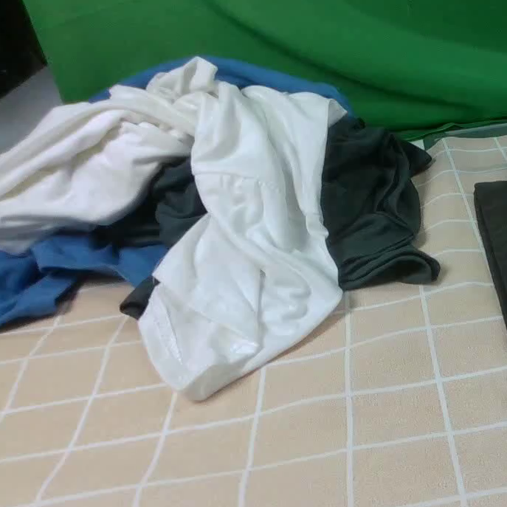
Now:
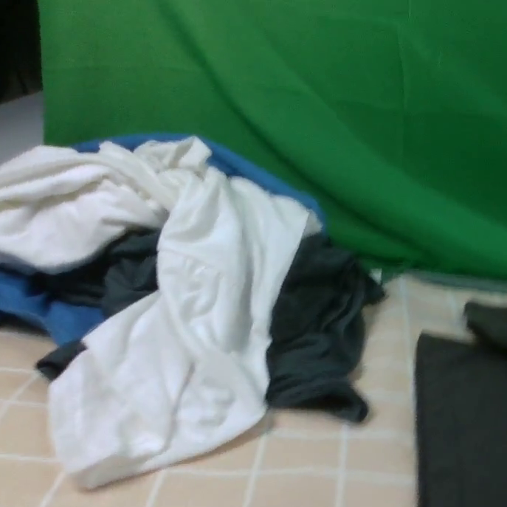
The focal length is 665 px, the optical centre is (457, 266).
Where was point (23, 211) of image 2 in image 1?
[61, 173]
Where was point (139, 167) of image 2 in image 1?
[152, 102]
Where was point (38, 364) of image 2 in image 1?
[122, 308]
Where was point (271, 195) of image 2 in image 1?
[288, 94]
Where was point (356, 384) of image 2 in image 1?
[422, 248]
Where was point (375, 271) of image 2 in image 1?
[416, 140]
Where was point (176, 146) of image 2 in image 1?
[182, 71]
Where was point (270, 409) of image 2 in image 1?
[346, 290]
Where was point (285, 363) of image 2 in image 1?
[349, 247]
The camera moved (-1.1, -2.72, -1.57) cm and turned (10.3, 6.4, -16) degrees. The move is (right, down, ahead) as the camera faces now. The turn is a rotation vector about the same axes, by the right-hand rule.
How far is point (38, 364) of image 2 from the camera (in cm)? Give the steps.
In image 1: (122, 308)
Lens distortion: small
Corrected for the turn = (122, 308) rotated by (-10.3, -6.4, 16) degrees = (2, 322)
Disparity in y = 322 − 364 = -42 px
Pixels from centre = 322 − 266 = 56 px
Depth = (focal length × move down − pixels from centre × move ahead) ÷ disparity = (665 × (-2.72) − 56 × (-1.57)) ÷ (-42) = (-1808.8 − (-87.92)) ÷ (-42) = -1720.88 ÷ (-42) = 41.0 cm
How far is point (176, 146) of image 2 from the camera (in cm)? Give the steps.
In image 1: (182, 71)
Lens distortion: small
Corrected for the turn = (182, 71) rotated by (-10.3, -6.4, 16) degrees = (156, 110)
Disparity in y = 110 − 146 = -36 px
Pixels from centre = 110 − 266 = -156 px
Depth = (focal length × move down − pixels from centre × move ahead) ÷ disparity = (665 × (-2.72) − (-156) × (-1.57)) ÷ (-36) = (-1808.8 − 244.92) ÷ (-36) = -2053.72 ÷ (-36) = 57.0 cm
